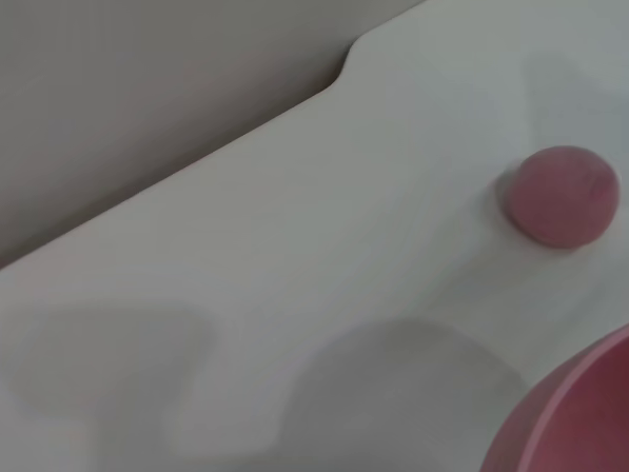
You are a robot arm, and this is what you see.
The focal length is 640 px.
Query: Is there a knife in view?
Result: No, there's no knife.
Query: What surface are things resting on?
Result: They are on a smooth, plain white surface.
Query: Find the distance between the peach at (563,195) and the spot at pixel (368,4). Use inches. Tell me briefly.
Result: Straight line: 7.4 inches.
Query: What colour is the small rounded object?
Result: Dusky pink
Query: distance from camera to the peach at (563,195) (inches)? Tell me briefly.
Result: Estimated at 15.1 inches.
